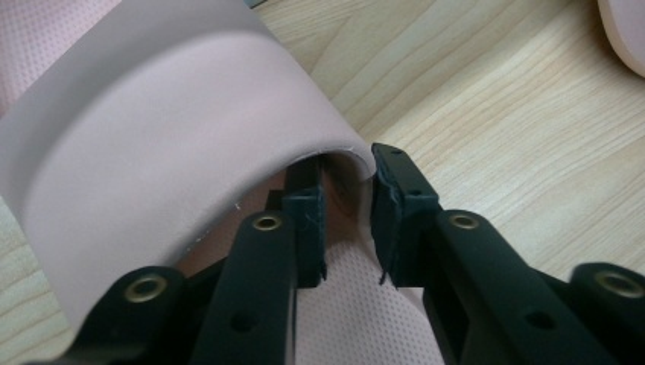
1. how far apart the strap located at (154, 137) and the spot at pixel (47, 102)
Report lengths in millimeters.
It comes to 55 millimeters.
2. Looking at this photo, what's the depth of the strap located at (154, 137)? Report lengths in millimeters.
101 millimeters from the camera.
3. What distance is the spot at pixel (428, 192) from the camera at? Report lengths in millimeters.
The depth is 81 millimeters.
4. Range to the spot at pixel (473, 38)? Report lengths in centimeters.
Around 16.7 centimeters.
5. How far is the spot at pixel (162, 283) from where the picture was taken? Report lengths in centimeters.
Roughly 6.2 centimeters from the viewpoint.
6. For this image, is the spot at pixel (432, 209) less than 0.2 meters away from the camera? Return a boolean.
true
